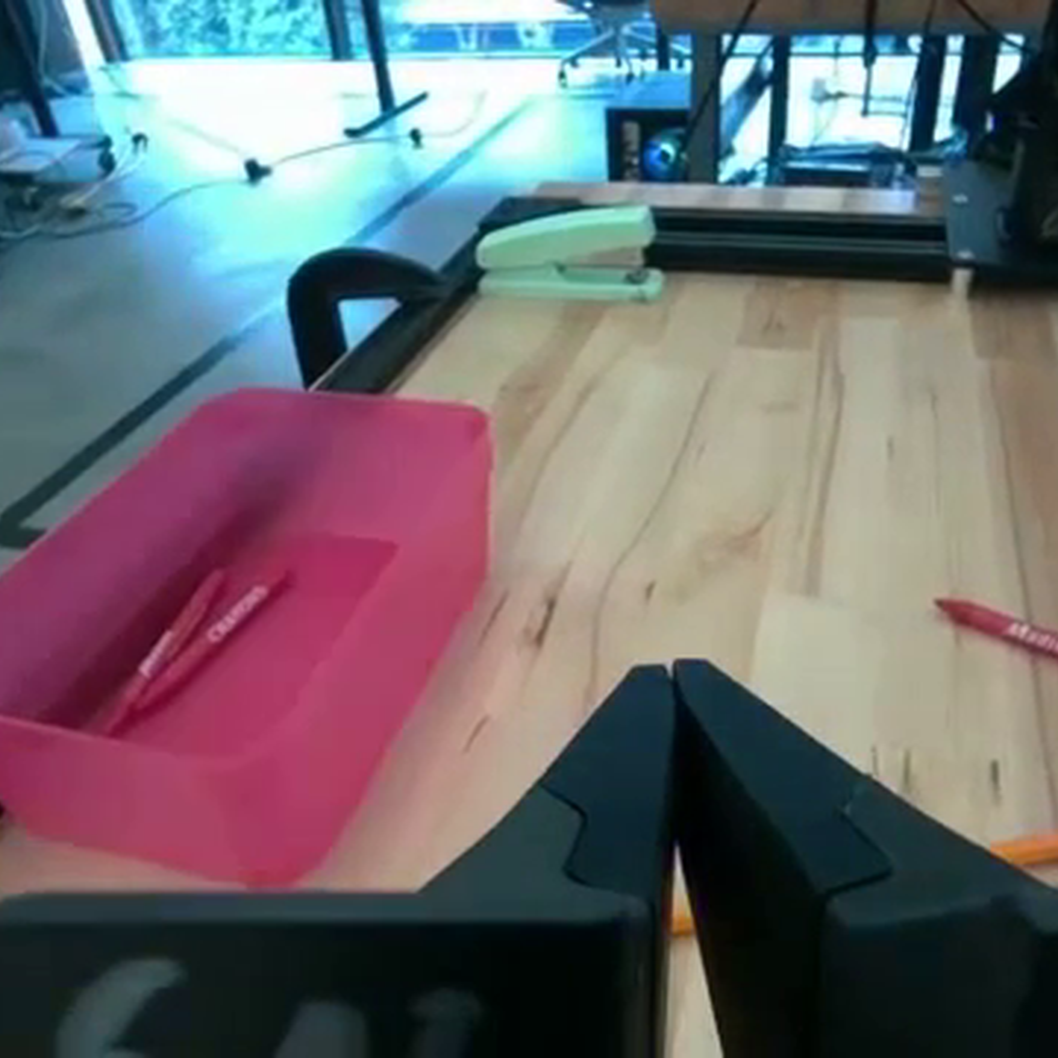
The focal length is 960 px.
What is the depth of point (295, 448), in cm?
40.6
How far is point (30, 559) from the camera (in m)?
0.31
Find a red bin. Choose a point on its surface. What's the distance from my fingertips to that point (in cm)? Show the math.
Where the fingertips would meet: at (665, 704), depth ≈ 11.0 cm
Red bin: at (216, 662), depth ≈ 35.9 cm
Ahead = object depth - fingertip depth = 35.9 - 11.0 = 24.9 cm
Right of the fingertips ≈ -14.7 cm
Down from the fingertips ≈ 2.8 cm
Straight-line distance = √(ahead² + right² + down²) = √(24.9² + (-14.7)² + 2.8²) = 29.1 cm
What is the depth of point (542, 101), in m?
4.30
